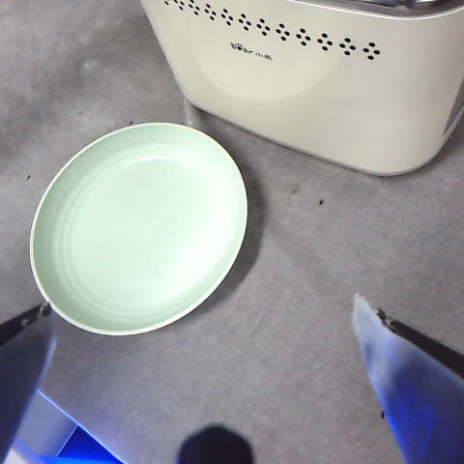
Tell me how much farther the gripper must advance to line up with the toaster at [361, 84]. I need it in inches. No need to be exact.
Close to 7 in.
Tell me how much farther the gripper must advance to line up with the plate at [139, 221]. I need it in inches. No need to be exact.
Close to 10 in.
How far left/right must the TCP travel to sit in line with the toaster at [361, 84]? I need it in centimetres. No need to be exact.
From here, 9 cm to the right.
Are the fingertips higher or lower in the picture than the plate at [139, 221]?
The fingertips are lower in the picture.
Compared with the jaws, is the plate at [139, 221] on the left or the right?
left
